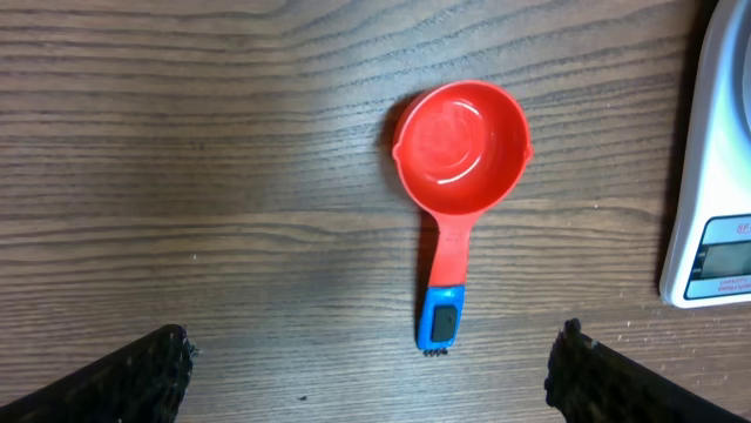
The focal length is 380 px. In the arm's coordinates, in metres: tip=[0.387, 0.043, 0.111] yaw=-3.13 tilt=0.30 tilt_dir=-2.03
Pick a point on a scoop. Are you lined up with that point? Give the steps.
Scoop: pixel (462, 146)
Where the gripper would land: (345, 233)
Gap right in the picture ≈ 0.062 m
Gap up in the picture ≈ 0.047 m
Picture right, in the arm's axes = (cos(yaw), sin(yaw)) = (cos(-3.13), sin(-3.13)) = (-1.000, -0.012)
Picture up, in the arm's axes = (-sin(yaw), cos(yaw)) = (0.012, -1.000)
Move = gap right · picture right + gap up · picture up = 0.062 · (-1.000, -0.012) + 0.047 · (0.012, -1.000) = (-0.061, -0.048) m
Goal = tip + move = (0.387, 0.043) + (-0.061, -0.048) = (0.326, -0.005) m
Length of the move = √((-0.061)² + (-0.048)²) = 0.078 m
Lined up (within 0.02 m)? 0.078 ≥ 0.02, so no
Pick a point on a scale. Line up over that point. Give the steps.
Scale: pixel (705, 280)
Where the gripper would land: (345, 233)
Gap right in the picture ≈ 0.218 m
Gap up in the picture ≈ -0.031 m
Picture right, in the arm's axes = (cos(yaw), sin(yaw)) = (cos(-3.13), sin(-3.13)) = (-1.000, -0.012)
Picture up, in the arm's axes = (-sin(yaw), cos(yaw)) = (0.012, -1.000)
Move = gap right · picture right + gap up · picture up = 0.218 · (-1.000, -0.012) + (-0.031) · (0.012, -1.000) = (-0.218, 0.028) m
Goal = tip + move = (0.387, 0.043) + (-0.218, 0.028) = (0.169, 0.071) m
Length of the move = √((-0.218)² + 0.028²) = 0.220 m
Lined up before the move (within 0.02 m)? 0.220 ≥ 0.02, so no
